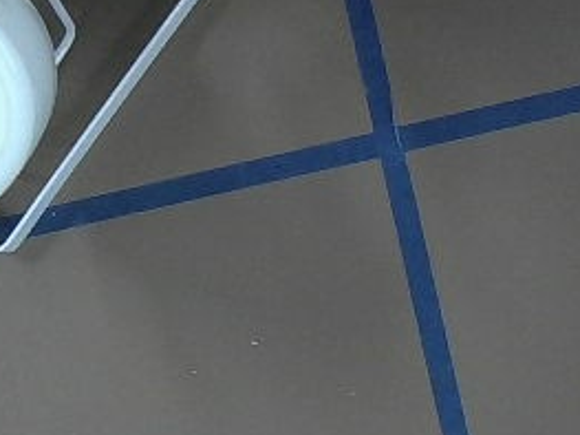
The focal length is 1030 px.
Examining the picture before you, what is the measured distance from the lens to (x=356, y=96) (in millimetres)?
397

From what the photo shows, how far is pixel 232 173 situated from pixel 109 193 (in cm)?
4.8

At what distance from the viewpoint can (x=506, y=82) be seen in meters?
0.396

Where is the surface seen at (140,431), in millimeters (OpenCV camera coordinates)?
(-58, 83, 393)

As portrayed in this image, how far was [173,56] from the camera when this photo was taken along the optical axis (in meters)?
0.400

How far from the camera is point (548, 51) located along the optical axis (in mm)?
396

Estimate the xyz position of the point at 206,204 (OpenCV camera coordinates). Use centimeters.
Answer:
(-3.2, -0.5, 39.7)

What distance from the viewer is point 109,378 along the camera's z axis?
39.4cm

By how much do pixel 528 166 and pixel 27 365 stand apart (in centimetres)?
20.8

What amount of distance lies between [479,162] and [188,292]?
0.402ft

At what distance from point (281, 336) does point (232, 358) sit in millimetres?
21

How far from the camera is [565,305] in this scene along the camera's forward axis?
39.1 cm

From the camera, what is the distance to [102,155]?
0.399 metres

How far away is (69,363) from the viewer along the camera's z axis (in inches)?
15.55

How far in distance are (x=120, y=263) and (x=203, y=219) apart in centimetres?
3.7

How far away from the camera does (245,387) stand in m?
0.393

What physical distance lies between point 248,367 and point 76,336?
0.068 meters

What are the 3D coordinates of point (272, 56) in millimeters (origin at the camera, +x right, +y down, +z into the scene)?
(-7, -62, 399)
